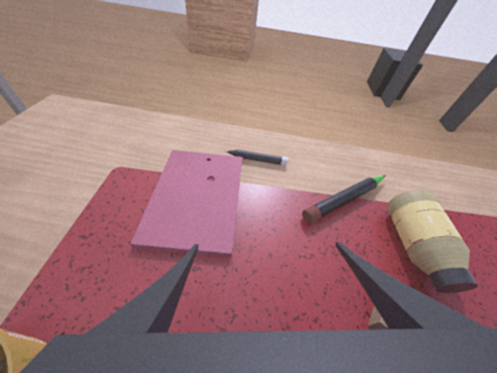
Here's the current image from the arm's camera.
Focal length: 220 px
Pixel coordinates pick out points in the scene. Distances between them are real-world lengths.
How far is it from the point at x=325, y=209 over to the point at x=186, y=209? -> Around 0.156 metres
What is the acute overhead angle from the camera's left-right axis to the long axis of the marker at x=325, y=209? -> Around 31°
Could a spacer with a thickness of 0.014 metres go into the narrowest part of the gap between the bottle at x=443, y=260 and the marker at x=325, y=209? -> Yes
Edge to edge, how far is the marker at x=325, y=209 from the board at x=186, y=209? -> Around 0.075 metres
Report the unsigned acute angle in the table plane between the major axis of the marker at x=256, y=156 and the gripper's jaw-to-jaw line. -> Around 9°
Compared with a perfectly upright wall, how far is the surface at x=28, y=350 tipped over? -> Around 1°
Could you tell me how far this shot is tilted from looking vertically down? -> Around 41°
